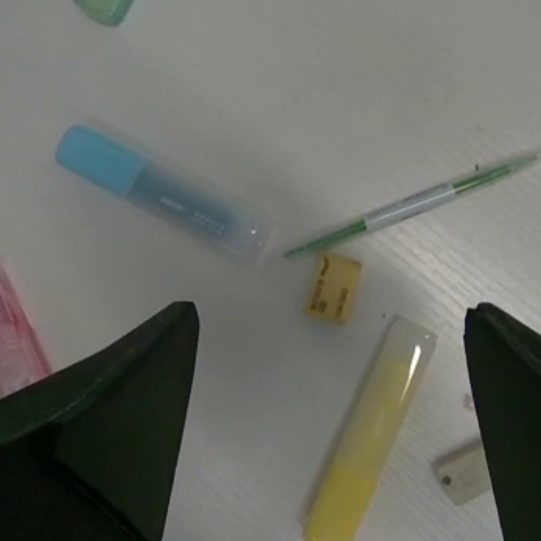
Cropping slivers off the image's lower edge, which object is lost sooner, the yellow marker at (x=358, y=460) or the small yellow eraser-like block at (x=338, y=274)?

The yellow marker.

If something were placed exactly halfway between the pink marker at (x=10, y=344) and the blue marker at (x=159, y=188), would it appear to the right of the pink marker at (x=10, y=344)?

Yes.

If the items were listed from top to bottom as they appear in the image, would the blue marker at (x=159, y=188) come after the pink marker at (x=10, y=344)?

No.

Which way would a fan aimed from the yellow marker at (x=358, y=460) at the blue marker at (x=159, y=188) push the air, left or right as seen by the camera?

Left.

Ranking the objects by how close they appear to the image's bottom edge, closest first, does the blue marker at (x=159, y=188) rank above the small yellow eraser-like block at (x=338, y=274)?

No.

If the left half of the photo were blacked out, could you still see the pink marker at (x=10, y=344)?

No.

